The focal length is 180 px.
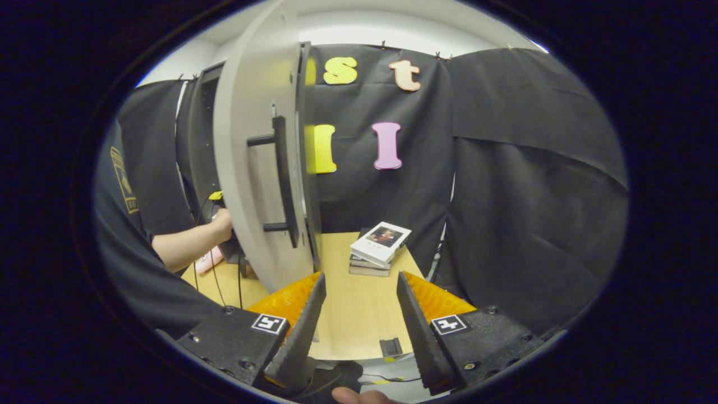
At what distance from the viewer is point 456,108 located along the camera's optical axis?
81.3 cm

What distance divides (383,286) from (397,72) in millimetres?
1221

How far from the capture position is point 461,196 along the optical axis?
92.5 cm

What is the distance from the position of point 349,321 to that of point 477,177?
0.936m

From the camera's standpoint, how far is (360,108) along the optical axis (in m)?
0.809

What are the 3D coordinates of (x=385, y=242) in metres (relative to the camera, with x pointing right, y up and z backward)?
(0.094, -0.153, -0.672)

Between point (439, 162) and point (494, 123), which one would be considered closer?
point (494, 123)

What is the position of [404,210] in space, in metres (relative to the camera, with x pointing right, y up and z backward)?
(0.247, -0.026, -1.000)

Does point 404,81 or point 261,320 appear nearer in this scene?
point 261,320

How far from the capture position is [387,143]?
86.8 centimetres

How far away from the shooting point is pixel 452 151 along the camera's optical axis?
0.925 m

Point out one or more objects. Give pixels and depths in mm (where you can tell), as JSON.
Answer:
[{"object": "wooden table", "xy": [359, 303], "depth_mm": 502}, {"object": "cabinet door", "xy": [252, 169]}]

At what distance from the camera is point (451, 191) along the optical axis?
3.293 feet

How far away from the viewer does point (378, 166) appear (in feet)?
2.941

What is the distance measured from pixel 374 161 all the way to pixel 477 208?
2.045 feet

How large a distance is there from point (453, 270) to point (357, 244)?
32.14 inches

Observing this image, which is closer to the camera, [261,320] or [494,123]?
[261,320]

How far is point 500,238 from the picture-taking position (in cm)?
71.3
